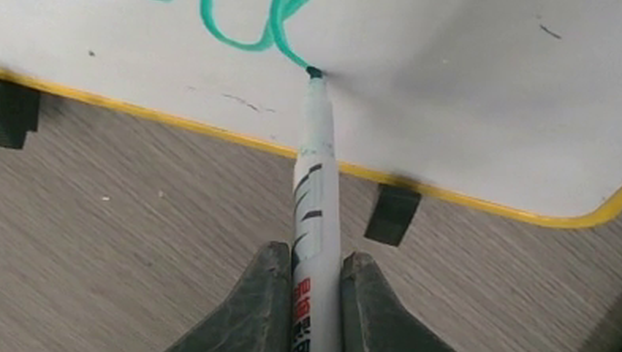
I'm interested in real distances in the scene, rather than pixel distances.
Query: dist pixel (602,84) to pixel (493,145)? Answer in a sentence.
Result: The distance from pixel (602,84) to pixel (493,145) is 40 millimetres.
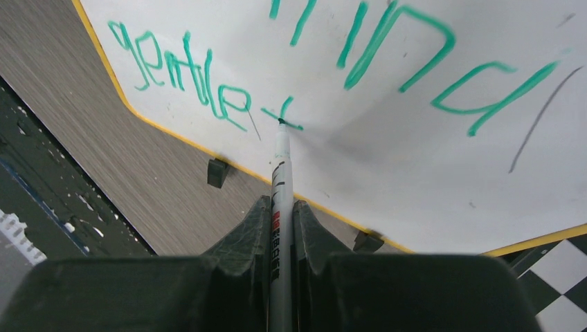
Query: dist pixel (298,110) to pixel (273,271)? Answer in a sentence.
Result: The distance from pixel (298,110) to pixel (273,271) is 92 millimetres.
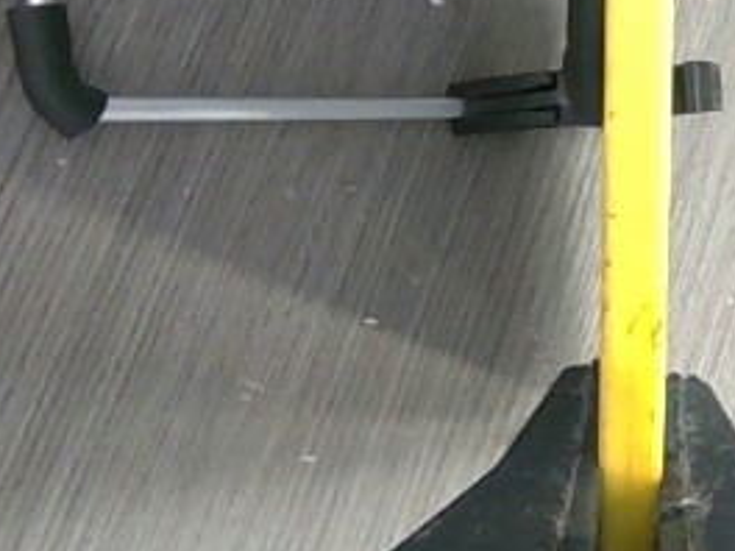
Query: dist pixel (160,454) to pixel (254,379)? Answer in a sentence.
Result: The distance from pixel (160,454) to pixel (254,379) is 25 millimetres.
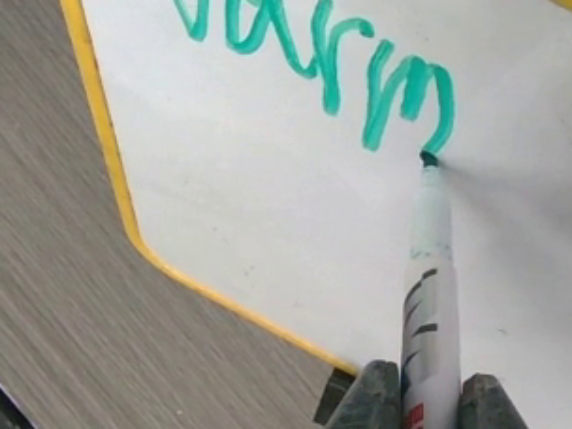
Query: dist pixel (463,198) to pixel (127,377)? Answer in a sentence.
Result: The distance from pixel (463,198) to pixel (127,377) is 219 millimetres.
